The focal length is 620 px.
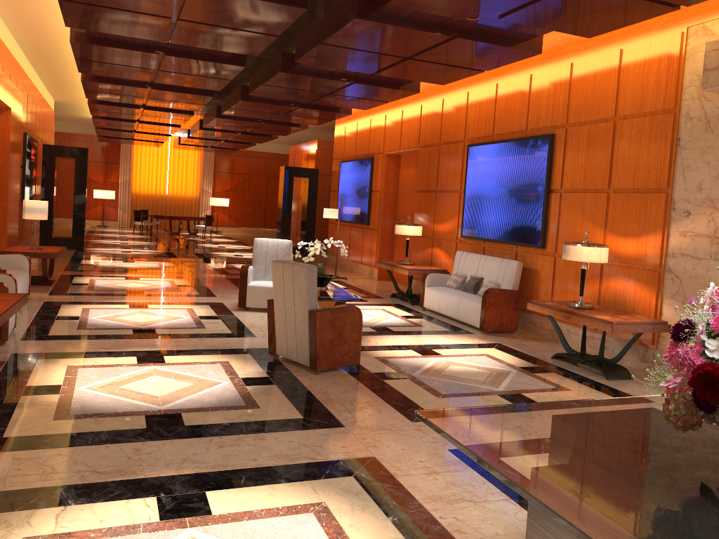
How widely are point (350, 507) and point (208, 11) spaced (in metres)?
4.82

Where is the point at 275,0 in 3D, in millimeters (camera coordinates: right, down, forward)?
(-759, -2212, 5632)

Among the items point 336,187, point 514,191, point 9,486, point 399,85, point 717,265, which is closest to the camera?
point 9,486

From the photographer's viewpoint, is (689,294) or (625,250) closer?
(689,294)

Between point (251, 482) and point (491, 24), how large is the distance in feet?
15.9

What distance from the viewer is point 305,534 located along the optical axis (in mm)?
2808

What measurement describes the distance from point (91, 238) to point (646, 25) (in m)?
16.8

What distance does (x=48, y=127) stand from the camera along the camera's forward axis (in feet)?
57.9

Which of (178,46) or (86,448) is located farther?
(178,46)

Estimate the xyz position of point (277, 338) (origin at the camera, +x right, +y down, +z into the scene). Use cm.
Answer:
(-76, 88, 582)

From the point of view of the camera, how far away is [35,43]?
11817 mm

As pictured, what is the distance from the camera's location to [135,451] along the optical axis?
141 inches

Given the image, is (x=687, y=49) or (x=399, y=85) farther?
(x=399, y=85)

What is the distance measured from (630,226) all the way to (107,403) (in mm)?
5354

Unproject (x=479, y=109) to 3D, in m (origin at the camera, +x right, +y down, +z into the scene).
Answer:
(1.83, -2.06, 9.51)

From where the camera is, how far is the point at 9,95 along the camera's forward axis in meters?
10.0

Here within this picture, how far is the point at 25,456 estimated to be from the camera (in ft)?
11.2

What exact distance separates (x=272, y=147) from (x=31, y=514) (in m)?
26.5

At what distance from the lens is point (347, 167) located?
47.9 ft

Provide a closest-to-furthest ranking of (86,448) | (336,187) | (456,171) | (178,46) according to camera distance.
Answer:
(86,448), (178,46), (456,171), (336,187)

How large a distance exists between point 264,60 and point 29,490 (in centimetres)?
995

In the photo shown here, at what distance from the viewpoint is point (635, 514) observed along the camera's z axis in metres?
1.60

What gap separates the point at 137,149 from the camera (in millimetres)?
26286
